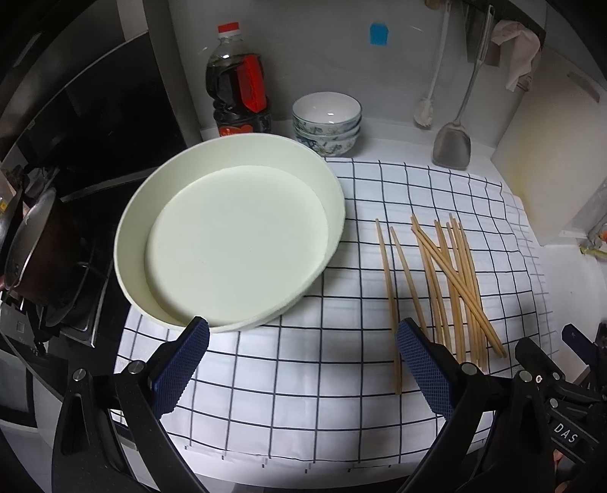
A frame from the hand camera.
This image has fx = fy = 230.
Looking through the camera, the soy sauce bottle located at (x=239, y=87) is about 28 centimetres away.
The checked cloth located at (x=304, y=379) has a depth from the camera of 23 centimetres.
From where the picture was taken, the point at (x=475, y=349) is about 23 centimetres away.
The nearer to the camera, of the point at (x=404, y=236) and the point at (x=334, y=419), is the point at (x=334, y=419).
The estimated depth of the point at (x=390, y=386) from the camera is 22 centimetres.
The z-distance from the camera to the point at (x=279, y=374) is 23 centimetres.
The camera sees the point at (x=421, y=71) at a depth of 30 centimetres.
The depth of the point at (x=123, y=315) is 26 centimetres.
